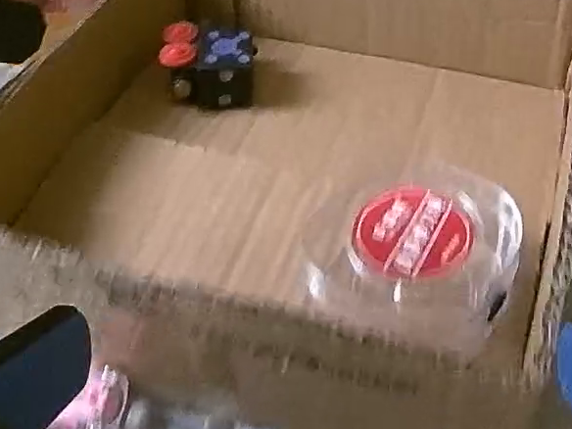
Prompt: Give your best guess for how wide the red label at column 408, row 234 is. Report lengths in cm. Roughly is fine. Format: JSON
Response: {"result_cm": 4}

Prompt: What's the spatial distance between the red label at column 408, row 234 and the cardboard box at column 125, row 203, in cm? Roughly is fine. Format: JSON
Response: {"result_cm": 15}

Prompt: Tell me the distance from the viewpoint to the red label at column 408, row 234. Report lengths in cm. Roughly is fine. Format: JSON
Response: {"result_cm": 27}

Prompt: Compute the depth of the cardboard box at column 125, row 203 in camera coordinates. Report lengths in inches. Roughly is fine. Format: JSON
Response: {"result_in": 13}

